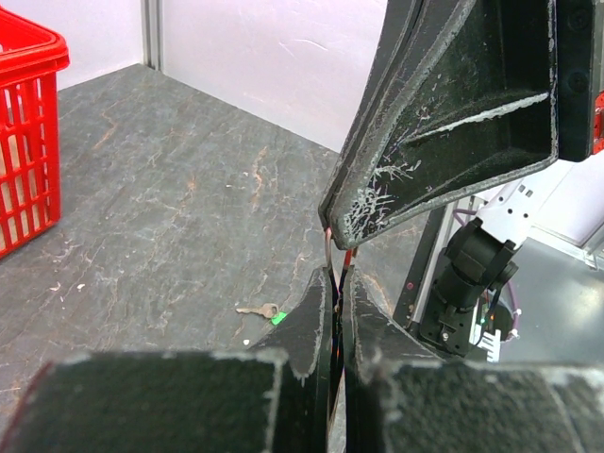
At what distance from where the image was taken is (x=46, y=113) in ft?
1.457

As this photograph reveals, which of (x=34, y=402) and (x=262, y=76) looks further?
(x=262, y=76)

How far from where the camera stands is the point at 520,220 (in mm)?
459

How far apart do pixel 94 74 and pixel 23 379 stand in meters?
0.638

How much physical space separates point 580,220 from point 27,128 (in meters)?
0.873

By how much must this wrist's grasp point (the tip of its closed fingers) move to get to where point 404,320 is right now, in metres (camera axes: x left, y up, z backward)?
(-0.129, -0.112, -0.408)

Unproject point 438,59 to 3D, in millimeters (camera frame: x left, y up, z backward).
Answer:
(-38, 46, -109)

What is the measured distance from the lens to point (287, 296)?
547 millimetres

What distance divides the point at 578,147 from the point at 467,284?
17.54 inches

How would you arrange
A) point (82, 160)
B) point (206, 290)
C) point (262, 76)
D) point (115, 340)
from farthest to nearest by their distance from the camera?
point (262, 76) → point (82, 160) → point (206, 290) → point (115, 340)

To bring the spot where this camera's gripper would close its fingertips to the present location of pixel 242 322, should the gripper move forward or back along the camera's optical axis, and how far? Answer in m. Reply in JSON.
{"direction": "forward", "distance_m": 0.360}

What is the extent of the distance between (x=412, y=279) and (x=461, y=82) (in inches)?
20.65

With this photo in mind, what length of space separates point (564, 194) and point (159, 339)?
72.8 centimetres

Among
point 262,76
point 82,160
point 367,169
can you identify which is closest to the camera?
point 367,169

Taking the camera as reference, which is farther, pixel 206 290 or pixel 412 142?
pixel 206 290

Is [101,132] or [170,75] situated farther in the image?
[170,75]

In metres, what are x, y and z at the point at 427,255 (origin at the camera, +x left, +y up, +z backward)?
(-0.208, -0.048, -0.658)

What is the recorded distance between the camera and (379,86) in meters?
0.123

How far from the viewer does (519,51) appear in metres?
0.120

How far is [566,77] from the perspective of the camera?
4.59 inches

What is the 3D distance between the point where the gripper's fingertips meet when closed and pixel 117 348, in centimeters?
38.9

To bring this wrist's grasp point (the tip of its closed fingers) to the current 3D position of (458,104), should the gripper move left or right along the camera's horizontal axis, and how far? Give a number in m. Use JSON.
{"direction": "right", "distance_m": 0.035}

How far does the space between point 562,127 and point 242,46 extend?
0.827 metres

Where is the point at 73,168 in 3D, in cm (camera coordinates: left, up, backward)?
(33.8, 8.7, -64.4)

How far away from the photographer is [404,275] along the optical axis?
0.618 meters

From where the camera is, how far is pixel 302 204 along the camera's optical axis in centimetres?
69.0

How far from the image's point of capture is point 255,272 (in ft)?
1.862
